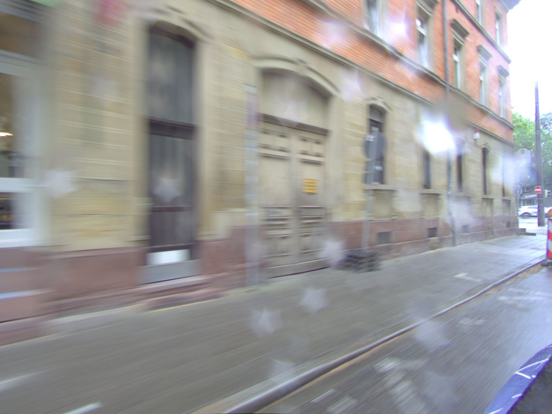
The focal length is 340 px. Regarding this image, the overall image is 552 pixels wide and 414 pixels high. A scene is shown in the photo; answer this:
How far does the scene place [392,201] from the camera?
30.7ft

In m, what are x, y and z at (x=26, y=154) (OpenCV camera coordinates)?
(-3.13, -0.64, 4.08)

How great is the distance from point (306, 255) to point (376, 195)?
112 inches

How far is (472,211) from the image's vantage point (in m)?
13.7

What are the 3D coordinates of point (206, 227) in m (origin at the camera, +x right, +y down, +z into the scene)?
(-1.07, 0.30, 5.21)

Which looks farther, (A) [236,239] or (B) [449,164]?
(B) [449,164]

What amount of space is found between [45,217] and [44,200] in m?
0.19

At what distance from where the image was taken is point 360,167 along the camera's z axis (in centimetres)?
828

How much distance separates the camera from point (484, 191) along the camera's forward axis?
1500 centimetres

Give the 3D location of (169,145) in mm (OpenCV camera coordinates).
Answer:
(-1575, -882, 4960)

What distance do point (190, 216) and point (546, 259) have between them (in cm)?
997

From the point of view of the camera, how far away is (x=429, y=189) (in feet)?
35.4

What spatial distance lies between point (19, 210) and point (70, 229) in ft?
2.37

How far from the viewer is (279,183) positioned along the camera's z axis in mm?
6743

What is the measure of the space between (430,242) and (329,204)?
15.1 feet

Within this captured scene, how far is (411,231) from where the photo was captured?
9.93 metres

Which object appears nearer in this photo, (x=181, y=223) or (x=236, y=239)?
(x=236, y=239)

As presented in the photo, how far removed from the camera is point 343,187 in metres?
7.75

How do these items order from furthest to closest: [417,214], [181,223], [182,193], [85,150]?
1. [417,214]
2. [181,223]
3. [182,193]
4. [85,150]

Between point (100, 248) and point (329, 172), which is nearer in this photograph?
point (100, 248)

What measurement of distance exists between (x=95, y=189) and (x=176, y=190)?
198 cm

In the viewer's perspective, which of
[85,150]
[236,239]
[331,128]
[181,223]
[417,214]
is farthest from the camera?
[417,214]

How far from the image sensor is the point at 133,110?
14.6 ft
